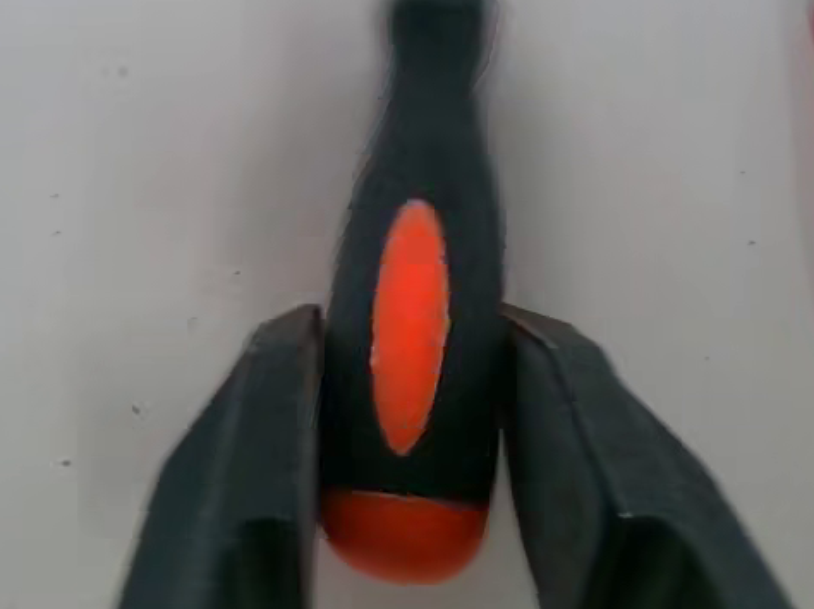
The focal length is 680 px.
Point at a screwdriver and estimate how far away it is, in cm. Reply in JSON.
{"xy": [414, 330], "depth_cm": 8.2}
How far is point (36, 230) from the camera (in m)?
0.116
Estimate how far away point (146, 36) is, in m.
0.123
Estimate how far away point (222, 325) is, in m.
0.110
